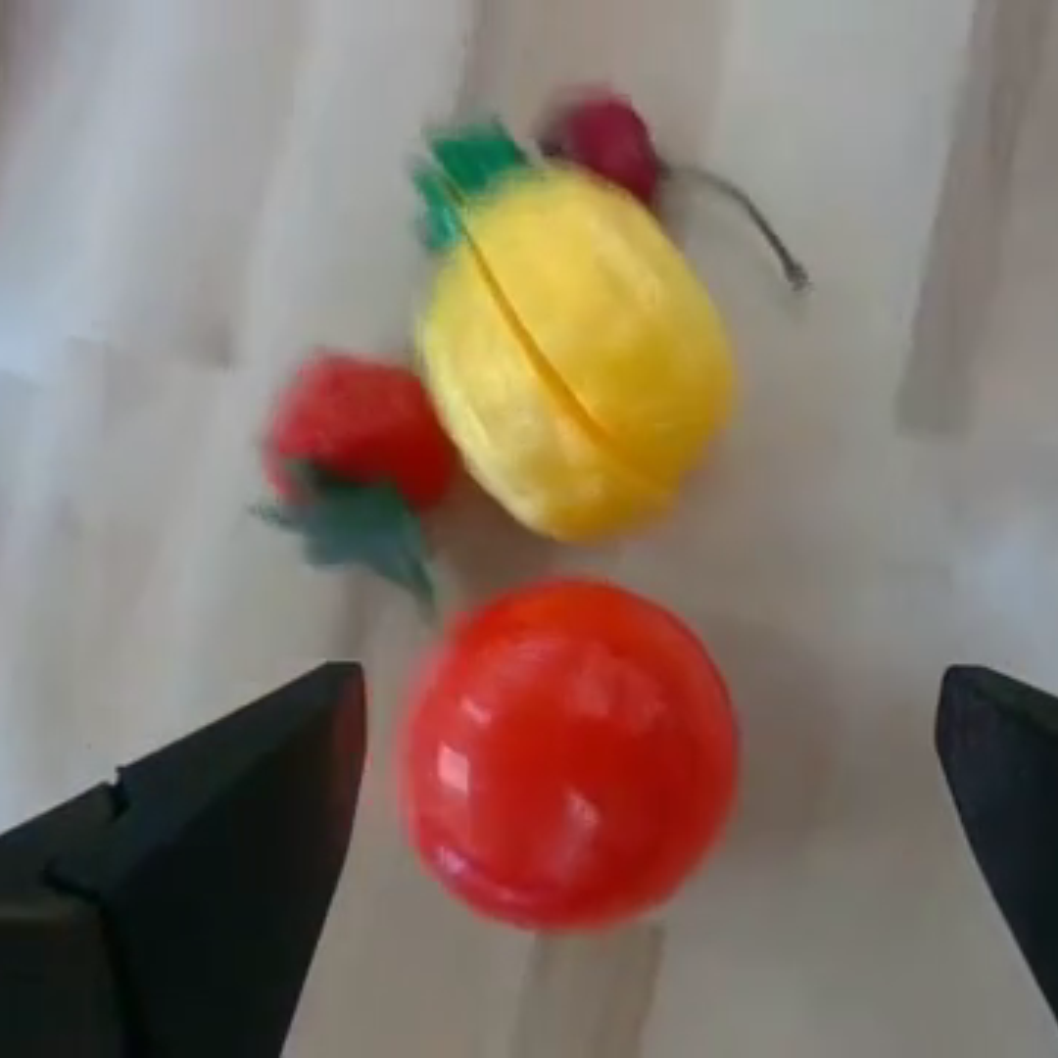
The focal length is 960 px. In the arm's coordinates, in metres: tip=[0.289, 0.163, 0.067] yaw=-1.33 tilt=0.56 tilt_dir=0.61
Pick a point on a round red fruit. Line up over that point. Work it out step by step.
Round red fruit: pixel (568, 753)
Spot straight below the gripper: (681, 704)
Error right in the picture ≈ -0.014 m
Error up in the picture ≈ -0.007 m
Picture right, in the arm's axes = (cos(yaw), sin(yaw)) = (cos(-1.33), sin(-1.33)) = (0.238, -0.971)
Picture up, in the arm's axes = (-sin(yaw), cos(yaw)) = (0.971, 0.238)
Move = error right * picture right + error up * picture up = -0.014 * (0.238, -0.971) + (-0.007) * (0.971, 0.238) = (-0.010, 0.012) m
Goal = tip + move = (0.289, 0.163) + (-0.010, 0.012) = (0.279, 0.175) m
Distance to move = sqrt((-0.010)^2 + 0.012^2) = 0.016 m
Lined up already (within 0.02 m)? 0.016 < 0.02, so yes
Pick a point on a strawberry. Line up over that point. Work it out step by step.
Strawberry: pixel (357, 436)
Spot straight below the gripper: (681, 704)
Error right in the picture ≈ -0.055 m
Error up in the picture ≈ 0.044 m
Picture right, in the arm's axes = (cos(yaw), sin(yaw)) = (cos(-1.33), sin(-1.33)) = (0.238, -0.971)
Picture up, in the arm's axes = (-sin(yaw), cos(yaw)) = (0.971, 0.238)
Move = error right * picture right + error up * picture up = -0.055 * (0.238, -0.971) + 0.044 * (0.971, 0.238) = (0.030, 0.064) m
Goal = tip + move = (0.289, 0.163) + (0.030, 0.064) = (0.319, 0.227) m
Distance to move = sqrt(0.030^2 + 0.064^2) = 0.071 m
Lined up already (within 0.02 m)? 0.071 >= 0.02, so no
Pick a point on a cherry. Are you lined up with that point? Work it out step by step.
Cherry: pixel (606, 139)
Spot straight below the gripper: (681, 704)
Error right in the picture ≈ -0.013 m
Error up in the picture ≈ 0.101 m
Picture right, in the arm's axes = (cos(yaw), sin(yaw)) = (cos(-1.33), sin(-1.33)) = (0.238, -0.971)
Picture up, in the arm's axes = (-sin(yaw), cos(yaw)) = (0.971, 0.238)
Move = error right * picture right + error up * picture up = -0.013 * (0.238, -0.971) + 0.101 * (0.971, 0.238) = (0.095, 0.037) m
Goal = tip + move = (0.289, 0.163) + (0.095, 0.037) = (0.384, 0.200) m
Distance to move = sqrt(0.095^2 + 0.037^2) = 0.102 m
Lined up (within 0.02 m)? 0.102 >= 0.02, so no
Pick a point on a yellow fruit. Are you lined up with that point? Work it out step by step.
Yellow fruit: pixel (577, 348)
Spot straight below the gripper: (681, 704)
Error right in the picture ≈ -0.012 m
Error up in the picture ≈ 0.050 m
Picture right, in the arm's axes = (cos(yaw), sin(yaw)) = (cos(-1.33), sin(-1.33)) = (0.238, -0.971)
Picture up, in the arm's axes = (-sin(yaw), cos(yaw)) = (0.971, 0.238)
Move = error right * picture right + error up * picture up = -0.012 * (0.238, -0.971) + 0.050 * (0.971, 0.238) = (0.046, 0.024) m
Goal = tip + move = (0.289, 0.163) + (0.046, 0.024) = (0.335, 0.187) m
Distance to move = sqrt(0.046^2 + 0.024^2) = 0.052 m
Lined up (within 0.02 m)? 0.052 >= 0.02, so no
